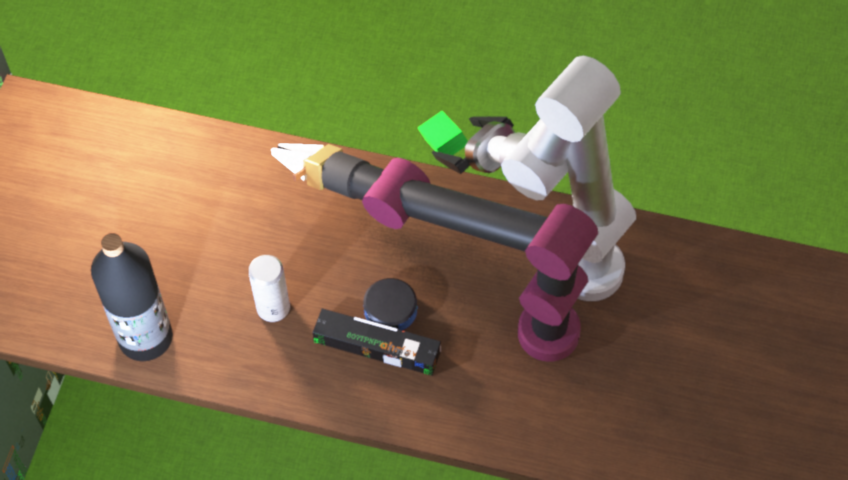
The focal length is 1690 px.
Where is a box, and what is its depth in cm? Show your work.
Position in the image: (377, 341)
Edge pixels: (315, 324), (437, 358)
Apparent size = √((437 - 315)² + (358 - 324)²) = 127 px
Physical size ≈ 19.9 cm
Depth = focal length × physical size / apparent size = 1690 × 19.9 / 127 = 264.8 cm
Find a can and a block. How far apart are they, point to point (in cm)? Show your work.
Can: at (269, 288), depth ≈ 259.5 cm
Block: at (443, 134), depth ≈ 270.6 cm
Gap across the image ≈ 36.2 cm
Depth gap = 270.6 - 259.5 = 11.1 cm
Straight-line distance = √(gap across the image² + depth gap²) = √(36.2² + 11.1²) = 37.9 cm
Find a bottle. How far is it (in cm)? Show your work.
Position in the image: (131, 299)
Edge pixels: (103, 305), (158, 287)
Apparent size = √((158 - 103)² + (305 - 287)²) = 58 px
Physical size ≈ 8.5 cm
Depth = focal length × physical size / apparent size = 1690 × 8.5 / 58 = 247.7 cm
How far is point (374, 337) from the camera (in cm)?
264.3
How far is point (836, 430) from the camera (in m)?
2.599
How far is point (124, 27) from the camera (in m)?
4.026
